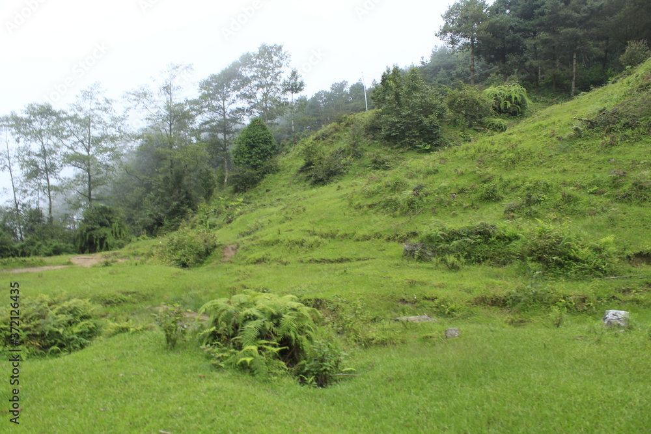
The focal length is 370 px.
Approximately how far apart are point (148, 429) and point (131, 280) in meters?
9.22

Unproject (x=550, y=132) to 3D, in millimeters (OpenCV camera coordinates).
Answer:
(9592, -3609, 15680)

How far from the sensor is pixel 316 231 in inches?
570

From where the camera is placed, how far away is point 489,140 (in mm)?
17562

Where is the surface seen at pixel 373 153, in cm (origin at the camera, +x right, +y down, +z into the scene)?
(315, -416, 2423)

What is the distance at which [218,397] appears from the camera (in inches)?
168

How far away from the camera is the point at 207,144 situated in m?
37.9

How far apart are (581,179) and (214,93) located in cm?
3353

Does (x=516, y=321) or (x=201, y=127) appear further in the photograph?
(x=201, y=127)

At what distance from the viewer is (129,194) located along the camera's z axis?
3609 cm

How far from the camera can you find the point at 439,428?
12.9 feet

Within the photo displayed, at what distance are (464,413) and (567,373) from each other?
1662mm

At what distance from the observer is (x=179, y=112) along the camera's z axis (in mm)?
32656

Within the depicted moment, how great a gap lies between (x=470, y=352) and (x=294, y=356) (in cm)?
272

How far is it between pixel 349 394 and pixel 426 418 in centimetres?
110

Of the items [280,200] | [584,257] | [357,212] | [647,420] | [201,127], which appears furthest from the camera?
[201,127]

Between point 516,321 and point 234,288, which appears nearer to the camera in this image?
point 516,321

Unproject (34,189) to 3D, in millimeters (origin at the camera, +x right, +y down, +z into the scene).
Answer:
(-22781, -2189, 28750)

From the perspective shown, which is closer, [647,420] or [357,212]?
[647,420]

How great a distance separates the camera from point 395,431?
13.0 ft

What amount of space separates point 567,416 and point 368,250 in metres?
8.61

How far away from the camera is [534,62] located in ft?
104

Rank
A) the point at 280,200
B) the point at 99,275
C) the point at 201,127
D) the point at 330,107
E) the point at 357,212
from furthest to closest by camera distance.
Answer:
the point at 330,107, the point at 201,127, the point at 280,200, the point at 357,212, the point at 99,275
